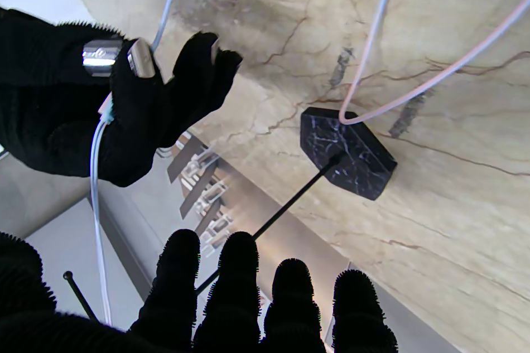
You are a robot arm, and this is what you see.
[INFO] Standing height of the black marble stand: 1.6 cm
